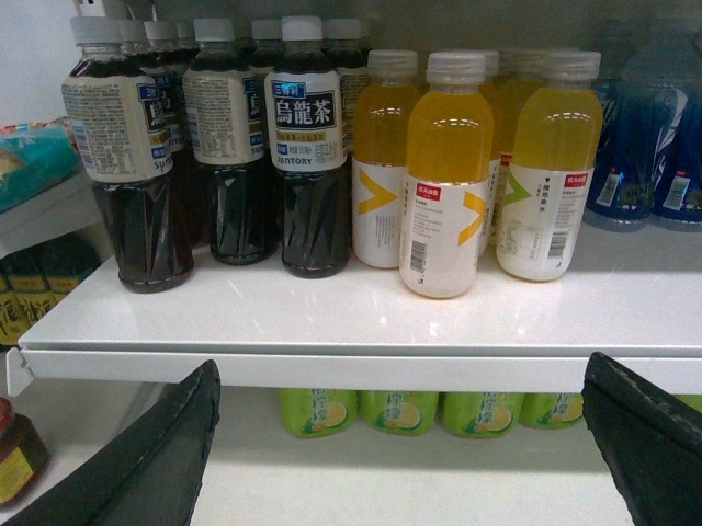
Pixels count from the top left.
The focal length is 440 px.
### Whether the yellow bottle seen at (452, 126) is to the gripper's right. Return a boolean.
true

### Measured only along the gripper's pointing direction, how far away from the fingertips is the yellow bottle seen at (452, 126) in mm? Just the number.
245

